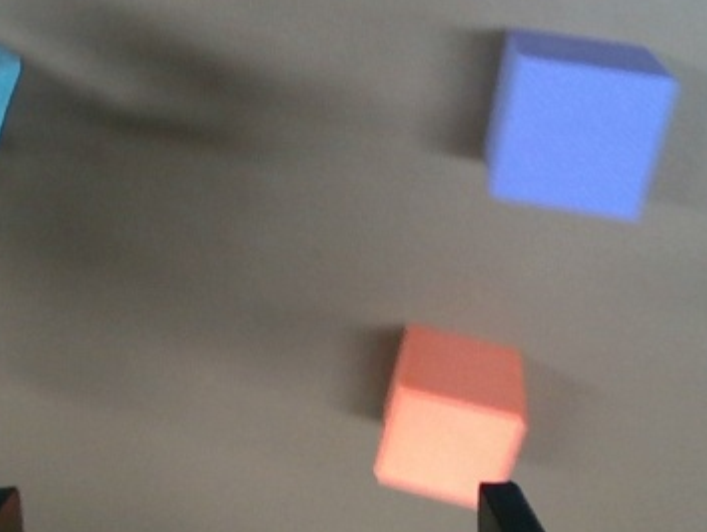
1. Counting sideways only, which of the orange block @ (454, 429) or the blue block @ (584, 105) sits farther from the left side of the frame?
1. the orange block
2. the blue block
2. the blue block
2. If the robot shifts sideways to the camera's right, does it go away from or toward the blue block @ (584, 105)?
1. toward
2. away from
1. toward
3. If the photo were rotated 90 degrees clockwise, which would be further right: the orange block @ (454, 429) or the blue block @ (584, 105)?
1. the orange block
2. the blue block
2. the blue block
